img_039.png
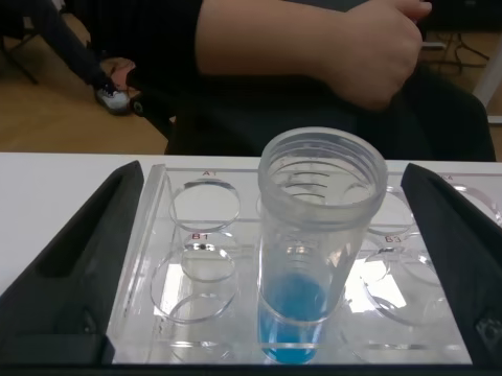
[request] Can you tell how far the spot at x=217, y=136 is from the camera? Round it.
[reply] 0.47 m
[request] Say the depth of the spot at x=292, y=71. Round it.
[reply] 0.35 m
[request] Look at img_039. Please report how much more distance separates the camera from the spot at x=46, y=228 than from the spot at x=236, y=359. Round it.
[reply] 0.05 m
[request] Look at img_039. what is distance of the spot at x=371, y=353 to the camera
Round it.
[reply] 0.16 m
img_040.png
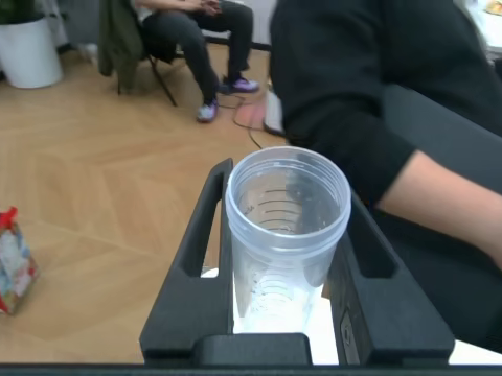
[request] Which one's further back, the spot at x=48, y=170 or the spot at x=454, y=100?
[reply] the spot at x=48, y=170
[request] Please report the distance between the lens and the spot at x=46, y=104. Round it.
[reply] 1.97 m
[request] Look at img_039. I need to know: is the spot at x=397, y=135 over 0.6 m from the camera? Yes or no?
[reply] no
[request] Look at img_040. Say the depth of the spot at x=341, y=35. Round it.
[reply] 0.46 m
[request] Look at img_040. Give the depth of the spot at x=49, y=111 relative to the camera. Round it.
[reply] 1.92 m
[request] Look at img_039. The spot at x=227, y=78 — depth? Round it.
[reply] 0.39 m
